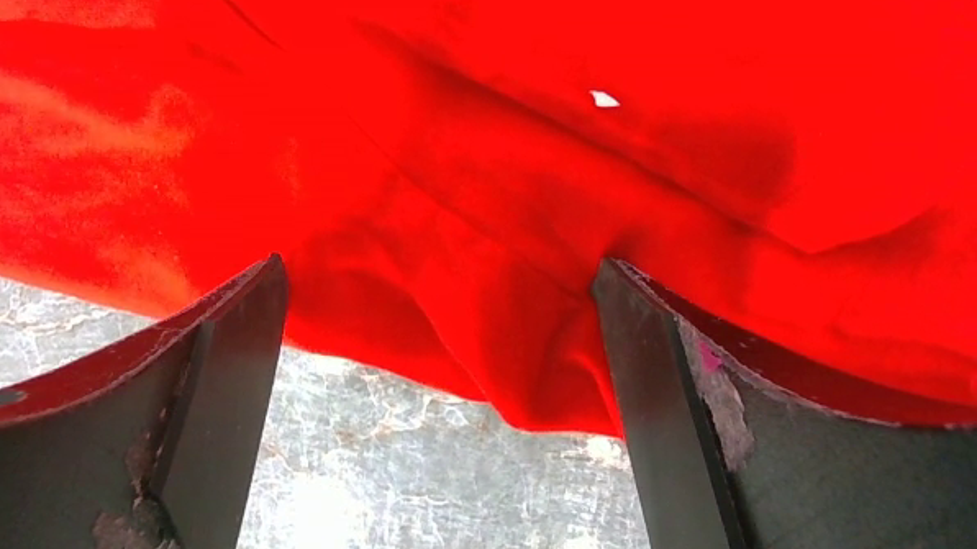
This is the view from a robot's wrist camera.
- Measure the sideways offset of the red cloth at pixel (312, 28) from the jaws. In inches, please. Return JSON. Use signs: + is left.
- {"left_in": 1.1}
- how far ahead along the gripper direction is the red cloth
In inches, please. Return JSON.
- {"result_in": 1.5}
